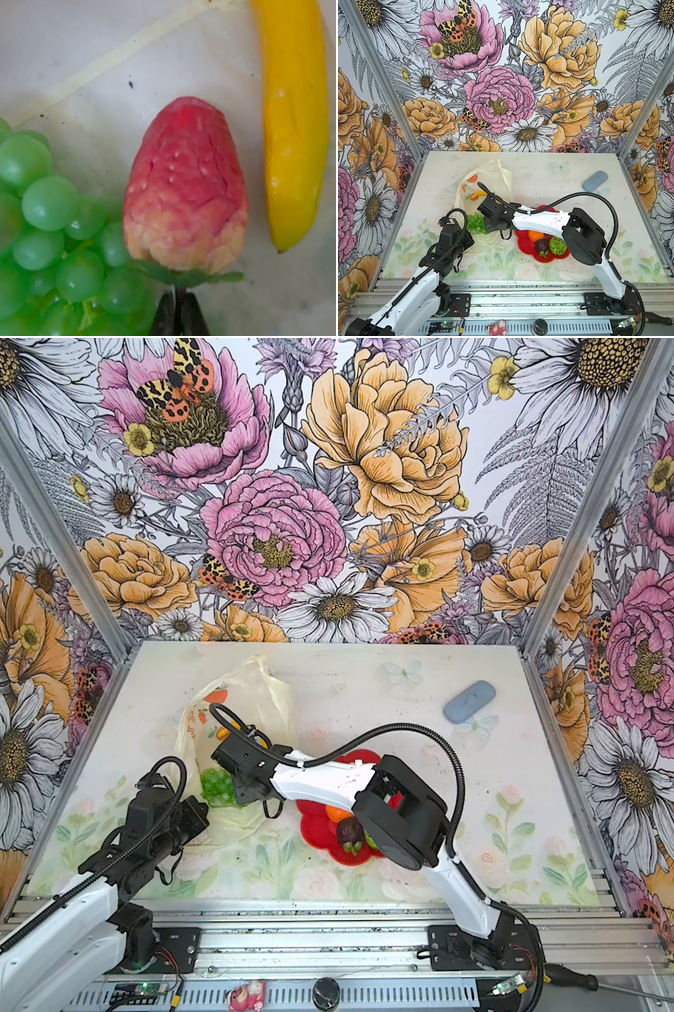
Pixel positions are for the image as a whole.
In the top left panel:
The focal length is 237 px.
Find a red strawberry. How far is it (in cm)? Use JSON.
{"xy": [184, 185], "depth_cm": 8.5}
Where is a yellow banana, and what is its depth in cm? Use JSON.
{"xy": [292, 94], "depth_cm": 9.8}
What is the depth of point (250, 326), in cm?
12.0
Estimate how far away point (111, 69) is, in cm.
13.6
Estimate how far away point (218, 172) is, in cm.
9.0
